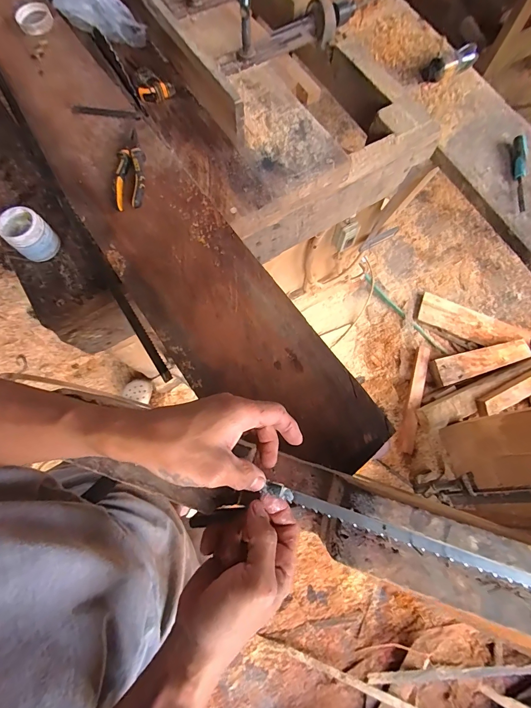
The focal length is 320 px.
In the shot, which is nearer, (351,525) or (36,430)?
(36,430)

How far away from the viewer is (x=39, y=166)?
0.654m

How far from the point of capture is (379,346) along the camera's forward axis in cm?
142.6

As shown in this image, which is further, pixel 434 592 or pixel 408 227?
pixel 408 227

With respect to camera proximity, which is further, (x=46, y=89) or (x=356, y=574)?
(x=356, y=574)

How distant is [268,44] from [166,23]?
260 mm

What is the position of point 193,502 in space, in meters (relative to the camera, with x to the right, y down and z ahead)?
(-0.068, 0.140, 0.304)

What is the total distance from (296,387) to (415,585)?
0.859ft

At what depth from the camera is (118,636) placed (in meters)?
0.321

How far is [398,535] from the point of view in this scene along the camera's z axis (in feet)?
0.933

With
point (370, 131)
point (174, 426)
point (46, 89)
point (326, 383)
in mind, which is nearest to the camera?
point (174, 426)

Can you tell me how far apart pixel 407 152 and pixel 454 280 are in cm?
92.9

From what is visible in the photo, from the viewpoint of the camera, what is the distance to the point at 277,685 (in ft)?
3.500

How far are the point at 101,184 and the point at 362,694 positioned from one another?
1.619 m

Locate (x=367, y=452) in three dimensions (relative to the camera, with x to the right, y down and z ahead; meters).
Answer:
(0.142, 0.137, 0.447)

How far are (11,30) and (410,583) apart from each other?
4.092 ft

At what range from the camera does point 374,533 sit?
0.287 meters

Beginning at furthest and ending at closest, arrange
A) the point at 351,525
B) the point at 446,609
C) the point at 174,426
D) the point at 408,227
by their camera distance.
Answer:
1. the point at 408,227
2. the point at 446,609
3. the point at 351,525
4. the point at 174,426

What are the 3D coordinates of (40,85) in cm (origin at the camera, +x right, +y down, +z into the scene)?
(-47.4, -56.6, 68.1)

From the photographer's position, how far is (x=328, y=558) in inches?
46.84

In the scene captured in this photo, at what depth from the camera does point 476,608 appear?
0.265 meters

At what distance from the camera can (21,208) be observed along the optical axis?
57.7 cm

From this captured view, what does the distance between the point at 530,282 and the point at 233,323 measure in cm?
169.8
